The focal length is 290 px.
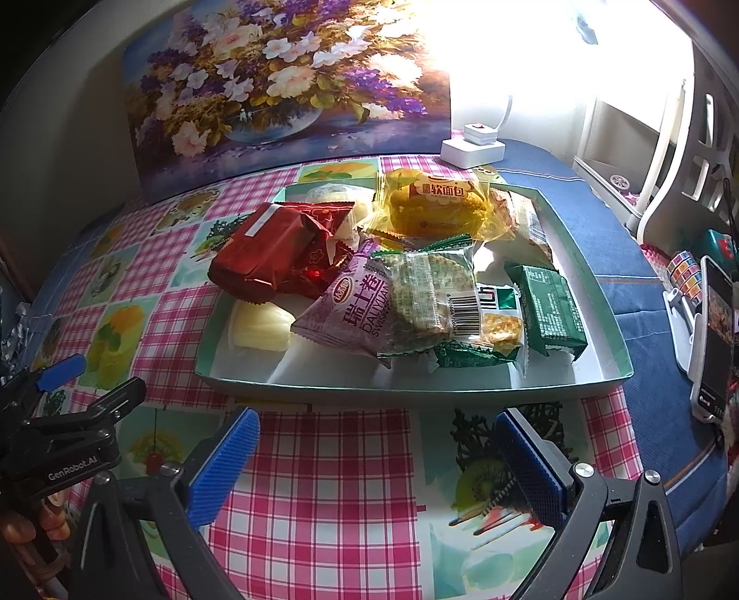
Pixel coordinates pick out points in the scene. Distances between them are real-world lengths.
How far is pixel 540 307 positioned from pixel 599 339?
0.230ft

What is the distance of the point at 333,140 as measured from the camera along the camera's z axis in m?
0.375

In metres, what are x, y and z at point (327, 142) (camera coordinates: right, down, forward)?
(-0.075, -0.288, 0.377)

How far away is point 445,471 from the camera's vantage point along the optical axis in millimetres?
144

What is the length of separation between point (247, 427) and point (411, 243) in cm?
17.2

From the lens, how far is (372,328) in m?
0.165

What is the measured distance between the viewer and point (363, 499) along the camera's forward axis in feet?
0.447

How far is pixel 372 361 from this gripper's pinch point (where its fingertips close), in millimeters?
60

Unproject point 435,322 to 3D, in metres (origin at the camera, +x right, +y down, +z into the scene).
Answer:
(0.031, -0.001, 0.144)

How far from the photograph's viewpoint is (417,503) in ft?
0.436

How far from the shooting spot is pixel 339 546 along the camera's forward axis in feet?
0.384

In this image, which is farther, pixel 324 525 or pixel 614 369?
pixel 614 369

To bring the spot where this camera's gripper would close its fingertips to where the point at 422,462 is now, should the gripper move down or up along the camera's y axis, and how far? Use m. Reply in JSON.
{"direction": "down", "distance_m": 0.042}

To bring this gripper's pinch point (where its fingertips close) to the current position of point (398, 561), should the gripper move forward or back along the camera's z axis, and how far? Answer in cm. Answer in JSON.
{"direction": "back", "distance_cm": 2.0}

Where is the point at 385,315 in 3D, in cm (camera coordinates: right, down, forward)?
(0.6, -0.6, 16.7)

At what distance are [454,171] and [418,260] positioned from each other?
0.901ft

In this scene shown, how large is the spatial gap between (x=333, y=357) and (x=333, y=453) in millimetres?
65

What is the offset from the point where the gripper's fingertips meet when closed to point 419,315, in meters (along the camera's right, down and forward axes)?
(0.022, -0.042, 0.017)

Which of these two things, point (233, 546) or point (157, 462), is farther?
point (157, 462)

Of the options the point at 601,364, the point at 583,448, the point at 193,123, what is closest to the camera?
the point at 583,448

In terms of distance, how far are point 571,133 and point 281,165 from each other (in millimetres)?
610

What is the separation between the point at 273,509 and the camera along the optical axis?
0.131m

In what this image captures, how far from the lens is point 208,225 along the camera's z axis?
1.035 ft

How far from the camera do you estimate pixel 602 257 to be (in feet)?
0.786

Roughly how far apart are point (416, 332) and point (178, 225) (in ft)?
1.284

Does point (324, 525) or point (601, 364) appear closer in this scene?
point (324, 525)

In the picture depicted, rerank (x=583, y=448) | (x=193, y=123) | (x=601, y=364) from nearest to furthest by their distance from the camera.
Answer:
(x=583, y=448) < (x=601, y=364) < (x=193, y=123)
